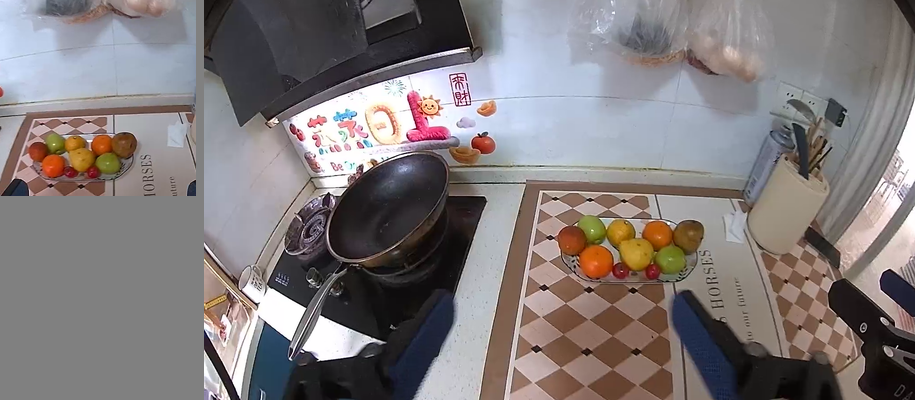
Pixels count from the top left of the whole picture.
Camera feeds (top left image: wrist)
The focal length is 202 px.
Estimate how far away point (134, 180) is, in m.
0.503
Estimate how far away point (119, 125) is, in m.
0.650
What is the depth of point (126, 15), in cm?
46.8
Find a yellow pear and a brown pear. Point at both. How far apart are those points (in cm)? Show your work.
Yellow pear: at (81, 159), depth ~ 48.5 cm
Brown pear: at (124, 144), depth ~ 48.9 cm
Offset across the image ~ 11.0 cm
Depth offset = 48.9 - 48.5 = 0.4 cm
Distance = sqrt(offset across the image**2 + depth offset**2) = sqrt(11.0**2 + 0.4**2) = 11.0 cm
